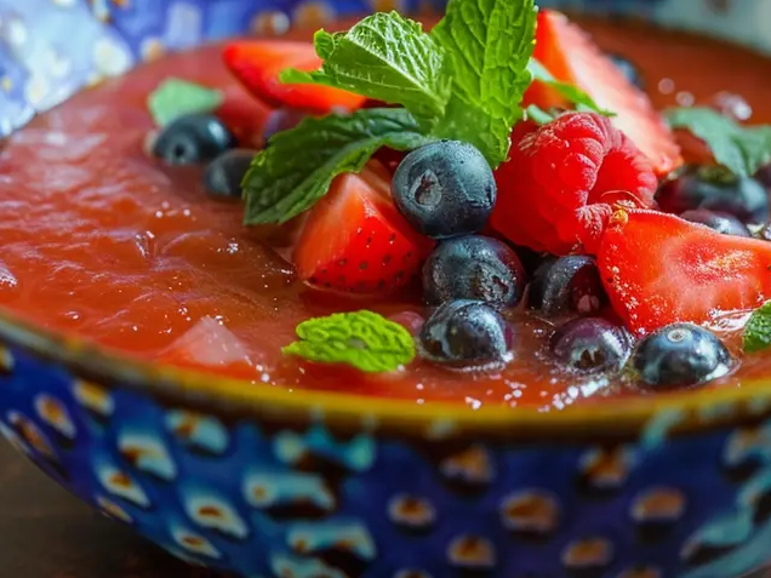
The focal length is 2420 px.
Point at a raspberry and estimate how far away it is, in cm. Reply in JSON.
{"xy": [569, 183], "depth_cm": 31.7}
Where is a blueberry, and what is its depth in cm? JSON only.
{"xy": [679, 356], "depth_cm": 29.2}
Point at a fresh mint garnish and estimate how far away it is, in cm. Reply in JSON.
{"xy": [411, 81], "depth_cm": 32.3}
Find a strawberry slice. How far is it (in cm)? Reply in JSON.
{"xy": [683, 270], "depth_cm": 30.9}
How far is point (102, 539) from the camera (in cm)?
32.5
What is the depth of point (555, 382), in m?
0.297
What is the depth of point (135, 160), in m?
0.360
